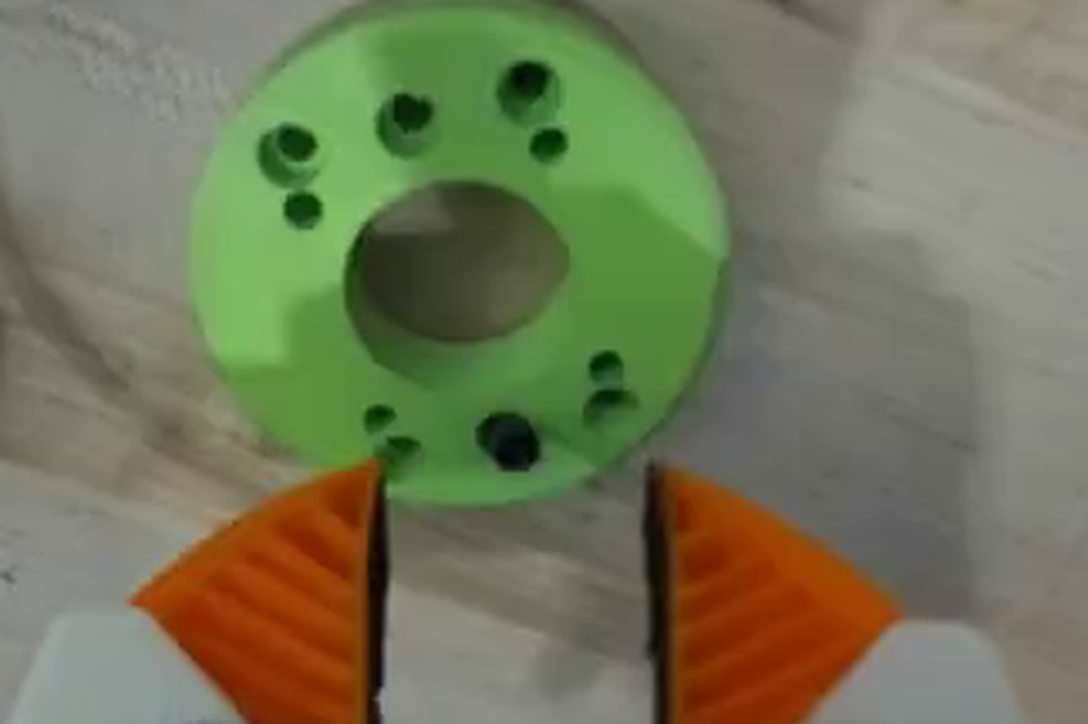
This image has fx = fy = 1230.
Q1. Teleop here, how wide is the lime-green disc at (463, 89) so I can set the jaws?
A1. 9 centimeters

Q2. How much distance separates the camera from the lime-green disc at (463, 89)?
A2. 18 centimeters

